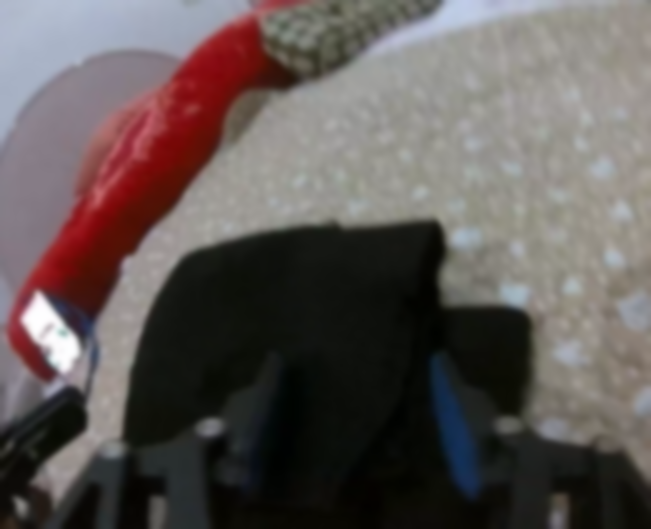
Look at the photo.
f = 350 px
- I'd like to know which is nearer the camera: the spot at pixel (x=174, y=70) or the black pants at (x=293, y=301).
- It looks like the black pants at (x=293, y=301) is nearer.
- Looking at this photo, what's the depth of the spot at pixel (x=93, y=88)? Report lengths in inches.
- Looks like 46.7 inches.
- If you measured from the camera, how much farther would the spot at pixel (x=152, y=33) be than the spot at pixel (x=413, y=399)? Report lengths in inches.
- Just about 50.9 inches.
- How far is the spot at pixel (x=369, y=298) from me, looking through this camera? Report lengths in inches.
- I'd estimate 5.0 inches.
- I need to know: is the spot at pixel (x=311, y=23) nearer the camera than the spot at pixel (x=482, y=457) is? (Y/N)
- N
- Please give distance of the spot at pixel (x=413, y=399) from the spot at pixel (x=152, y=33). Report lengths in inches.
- About 82.4 inches apart.
